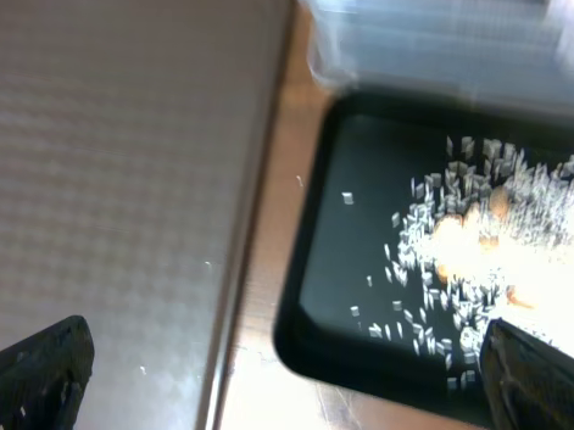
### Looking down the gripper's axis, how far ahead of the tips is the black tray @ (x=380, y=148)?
20.2 centimeters

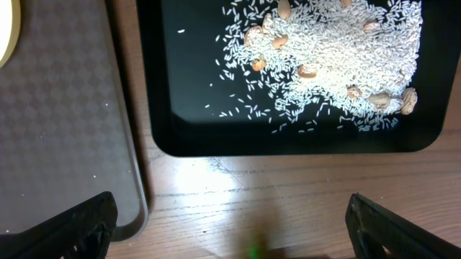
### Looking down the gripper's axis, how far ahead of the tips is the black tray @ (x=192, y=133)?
16.2 centimeters

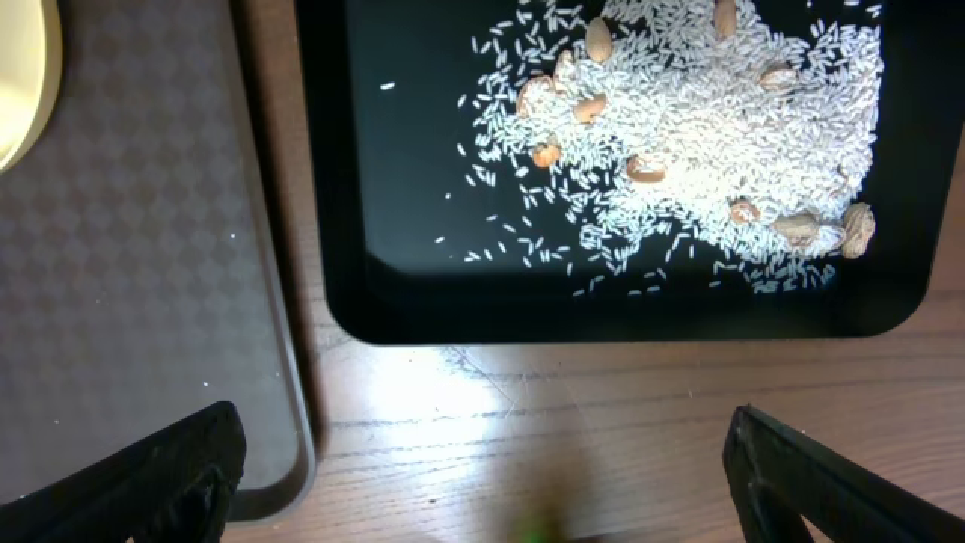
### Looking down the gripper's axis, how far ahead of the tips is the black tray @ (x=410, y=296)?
16.1 centimeters

